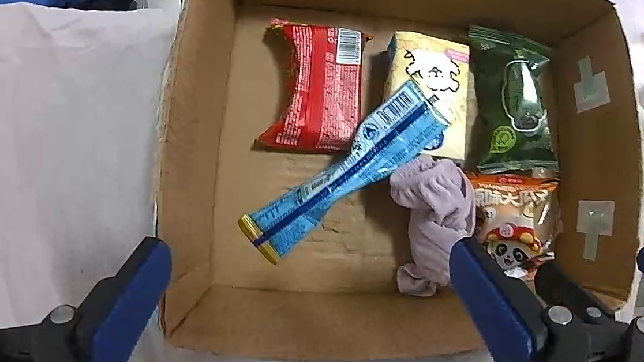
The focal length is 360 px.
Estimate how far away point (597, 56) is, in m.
0.23
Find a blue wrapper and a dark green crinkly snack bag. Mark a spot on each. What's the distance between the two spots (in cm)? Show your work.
Blue wrapper: pixel (393, 134), depth ~ 23.4 cm
Dark green crinkly snack bag: pixel (509, 64), depth ~ 25.1 cm
Difference across the image ~ 12.0 cm
Depth difference = 25.1 - 23.4 = 1.7 cm
Distance = sqrt(difference across the image**2 + depth difference**2) = sqrt(12.0**2 + 1.7**2) = 12.1 cm
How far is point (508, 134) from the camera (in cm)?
24.3
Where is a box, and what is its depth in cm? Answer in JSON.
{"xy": [329, 301], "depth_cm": 23.1}
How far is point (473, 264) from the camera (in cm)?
9.4
